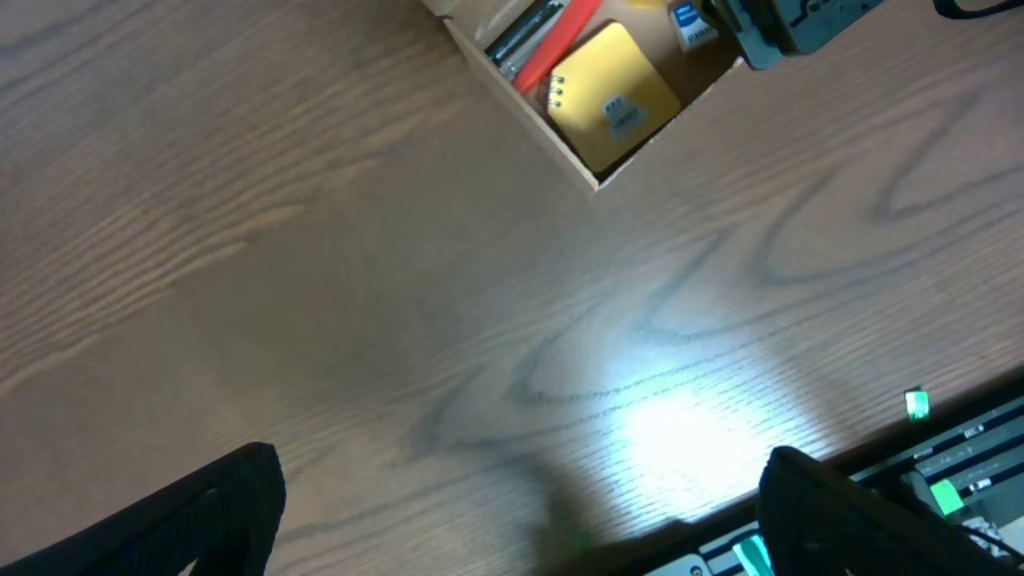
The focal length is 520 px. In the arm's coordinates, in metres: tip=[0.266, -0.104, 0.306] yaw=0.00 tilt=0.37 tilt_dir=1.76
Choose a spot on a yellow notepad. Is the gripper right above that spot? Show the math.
Yellow notepad: at (613, 101)
Going straight down, the gripper lands at: (543, 295)
Offset right in the picture ≈ 0.049 m
Offset up in the picture ≈ 0.144 m
Picture right, in the arm's axes = (cos(yaw), sin(yaw)) = (cos(0.00), sin(0.00)) = (1.000, 0.000)
Picture up, in the arm's axes = (-sin(yaw), cos(yaw)) = (0.000, 1.000)
Move = offset right * picture right + offset up * picture up = 0.049 * (1.000, 0.000) + 0.144 * (0.000, 1.000) = (0.049, 0.144) m
Goal = tip + move = (0.266, -0.104) + (0.049, 0.144) = (0.315, 0.040) m
Distance to move = sqrt(0.049^2 + 0.144^2) = 0.152 m
Lined up (within 0.02 m)? 0.152 >= 0.02, so no
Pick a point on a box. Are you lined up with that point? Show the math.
Box: at (692, 79)
Going straight down, the gripper lands at: (543, 295)
Offset right in the picture ≈ 0.107 m
Offset up in the picture ≈ 0.162 m
Picture right, in the arm's axes = (cos(yaw), sin(yaw)) = (cos(0.00), sin(0.00)) = (1.000, 0.000)
Picture up, in the arm's axes = (-sin(yaw), cos(yaw)) = (0.000, 1.000)
Move = offset right * picture right + offset up * picture up = 0.107 * (1.000, 0.000) + 0.162 * (0.000, 1.000) = (0.107, 0.162) m
Goal = tip + move = (0.266, -0.104) + (0.107, 0.162) = (0.373, 0.058) m
Distance to move = sqrt(0.107^2 + 0.162^2) = 0.194 m
Lined up (within 0.02 m)? 0.194 >= 0.02, so no
